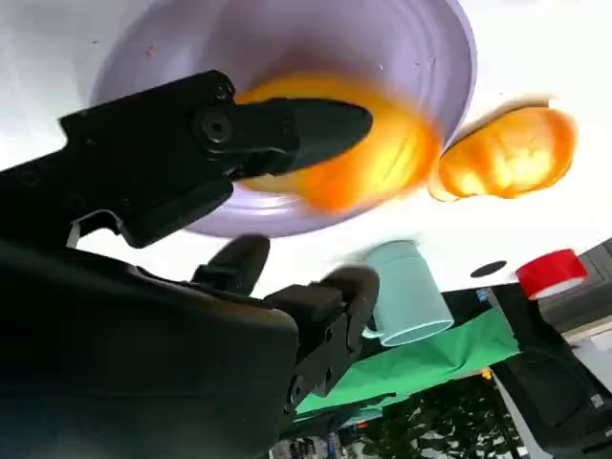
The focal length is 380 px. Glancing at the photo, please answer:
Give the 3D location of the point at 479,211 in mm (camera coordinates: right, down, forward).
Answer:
(184, -22, 398)

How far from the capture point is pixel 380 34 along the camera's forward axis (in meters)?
0.182

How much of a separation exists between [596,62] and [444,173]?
0.378 ft

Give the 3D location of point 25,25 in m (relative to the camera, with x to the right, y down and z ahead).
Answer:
(-0.109, -0.081, 0.144)

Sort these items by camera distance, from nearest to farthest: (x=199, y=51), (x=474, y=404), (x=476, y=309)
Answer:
(x=199, y=51) → (x=476, y=309) → (x=474, y=404)

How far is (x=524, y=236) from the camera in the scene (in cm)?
49.8

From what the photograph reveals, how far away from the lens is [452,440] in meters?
4.129

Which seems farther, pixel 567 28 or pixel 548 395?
pixel 548 395

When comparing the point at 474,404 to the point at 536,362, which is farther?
the point at 474,404

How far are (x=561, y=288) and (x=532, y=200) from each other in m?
0.311

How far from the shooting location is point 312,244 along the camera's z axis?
0.371 m

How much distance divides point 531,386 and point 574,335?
697 mm

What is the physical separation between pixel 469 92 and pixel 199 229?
182 mm

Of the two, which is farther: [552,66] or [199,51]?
[552,66]

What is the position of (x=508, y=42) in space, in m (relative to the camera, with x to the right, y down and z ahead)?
(0.115, -0.108, 0.211)

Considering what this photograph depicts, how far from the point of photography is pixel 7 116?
17.4cm

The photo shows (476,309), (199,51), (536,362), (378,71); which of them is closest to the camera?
(199,51)

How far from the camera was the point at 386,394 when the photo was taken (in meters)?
0.995

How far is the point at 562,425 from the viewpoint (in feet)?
3.711

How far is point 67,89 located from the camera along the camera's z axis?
17.0 cm

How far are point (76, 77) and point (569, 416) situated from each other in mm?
1480

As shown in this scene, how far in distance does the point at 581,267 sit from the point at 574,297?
4.693 ft

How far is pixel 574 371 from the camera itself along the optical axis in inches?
47.19
